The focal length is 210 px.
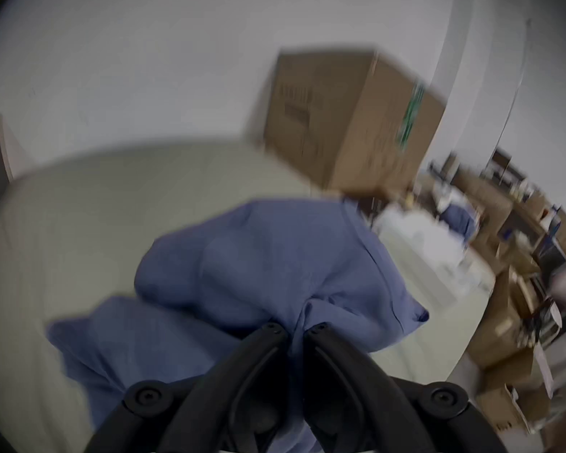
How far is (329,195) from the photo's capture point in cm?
62.2

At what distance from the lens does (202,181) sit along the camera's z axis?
533 millimetres

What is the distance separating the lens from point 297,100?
0.695 meters

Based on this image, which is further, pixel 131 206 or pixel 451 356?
pixel 131 206

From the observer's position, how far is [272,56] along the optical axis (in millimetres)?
775

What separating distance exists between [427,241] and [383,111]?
40.4 cm

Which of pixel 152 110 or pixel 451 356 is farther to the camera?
pixel 152 110

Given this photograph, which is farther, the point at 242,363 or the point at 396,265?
the point at 396,265

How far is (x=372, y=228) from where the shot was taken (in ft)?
1.737

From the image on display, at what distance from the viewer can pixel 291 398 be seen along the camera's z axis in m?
0.079

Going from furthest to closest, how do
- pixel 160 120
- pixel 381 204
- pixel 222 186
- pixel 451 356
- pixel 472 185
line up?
1. pixel 472 185
2. pixel 160 120
3. pixel 381 204
4. pixel 222 186
5. pixel 451 356

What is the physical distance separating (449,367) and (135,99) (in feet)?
4.331

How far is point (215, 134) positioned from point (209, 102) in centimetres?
16.0

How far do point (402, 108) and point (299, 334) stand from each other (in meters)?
0.730

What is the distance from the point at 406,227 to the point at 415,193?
0.433 m

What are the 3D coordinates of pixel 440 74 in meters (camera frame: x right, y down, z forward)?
(1.363, -1.363, 1.104)

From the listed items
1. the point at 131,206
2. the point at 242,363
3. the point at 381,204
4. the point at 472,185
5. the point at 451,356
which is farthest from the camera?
the point at 472,185

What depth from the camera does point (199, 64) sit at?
673 mm

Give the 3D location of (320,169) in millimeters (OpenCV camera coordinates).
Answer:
(119, -186, 641)

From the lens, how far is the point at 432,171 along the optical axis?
1.023 metres

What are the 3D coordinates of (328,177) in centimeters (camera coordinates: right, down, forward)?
(14.2, -15.4, 62.2)

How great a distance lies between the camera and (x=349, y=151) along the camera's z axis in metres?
0.578

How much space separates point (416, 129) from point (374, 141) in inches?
9.20
